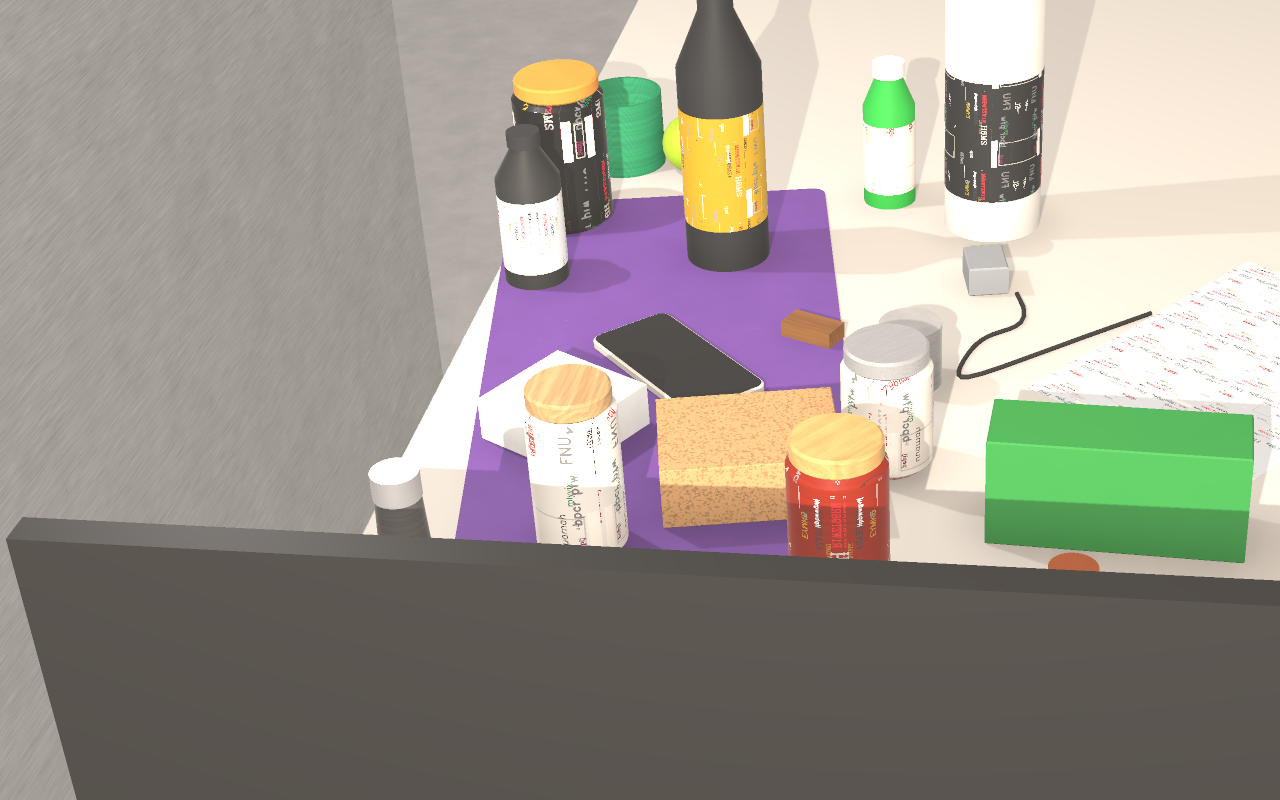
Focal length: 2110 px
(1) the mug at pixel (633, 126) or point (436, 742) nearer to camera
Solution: point (436, 742)
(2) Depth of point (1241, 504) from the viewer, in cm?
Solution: 147 cm
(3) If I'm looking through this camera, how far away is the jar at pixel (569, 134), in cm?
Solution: 195 cm
